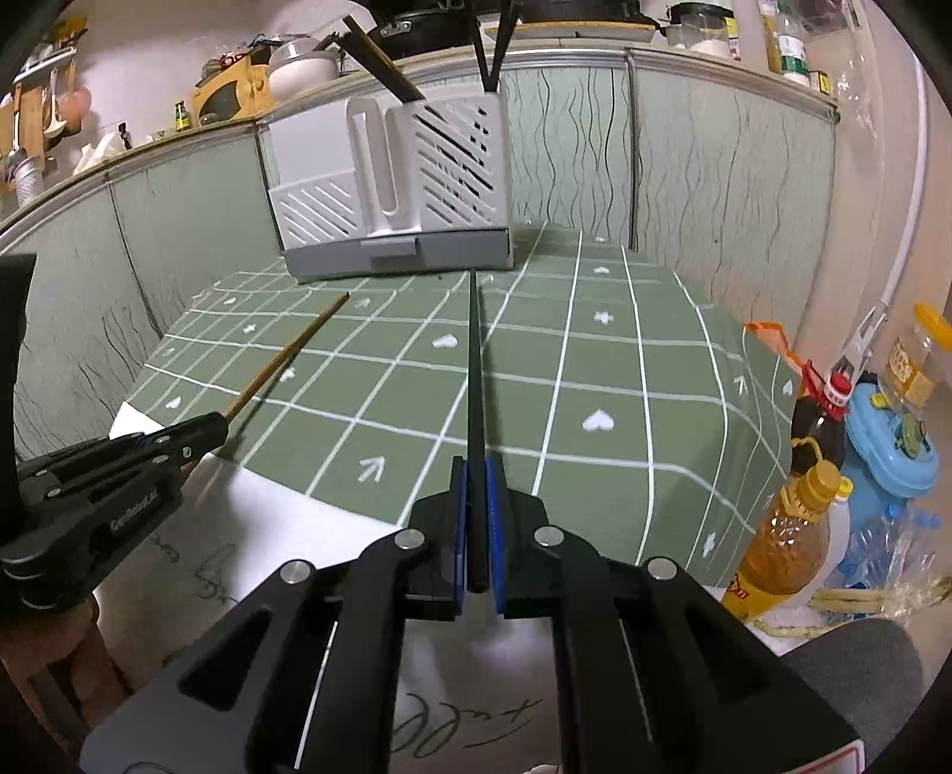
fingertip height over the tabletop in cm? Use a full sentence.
The fingertips are 1.7 centimeters off the tabletop.
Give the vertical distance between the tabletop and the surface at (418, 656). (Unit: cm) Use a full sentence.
The surface at (418, 656) is 0.0 centimeters above the tabletop.
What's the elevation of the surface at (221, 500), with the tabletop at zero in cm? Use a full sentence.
The surface at (221, 500) is 0.0 centimeters above the tabletop.
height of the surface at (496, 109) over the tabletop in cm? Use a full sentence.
Measured up from the tabletop, the surface at (496, 109) is at 14.5 centimeters.
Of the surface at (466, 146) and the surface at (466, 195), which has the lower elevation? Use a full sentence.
Of the surface at (466, 146) and the surface at (466, 195), the surface at (466, 195) is lower.
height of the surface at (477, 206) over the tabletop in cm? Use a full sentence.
Relative to the tabletop, the height of the surface at (477, 206) is 5.9 centimeters.
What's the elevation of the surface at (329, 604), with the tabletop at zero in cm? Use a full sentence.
Relative to the tabletop, the height of the surface at (329, 604) is 5.1 centimeters.
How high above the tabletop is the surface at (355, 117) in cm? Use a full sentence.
The surface at (355, 117) is 15.8 centimeters above the tabletop.
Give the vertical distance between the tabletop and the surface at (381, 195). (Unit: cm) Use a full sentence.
The surface at (381, 195) is 7.8 centimeters above the tabletop.
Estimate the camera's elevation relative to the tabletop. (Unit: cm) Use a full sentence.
The camera is 12.6 centimeters above the tabletop.
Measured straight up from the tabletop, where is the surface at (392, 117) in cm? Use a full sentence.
Relative to the tabletop, the height of the surface at (392, 117) is 14.9 centimeters.
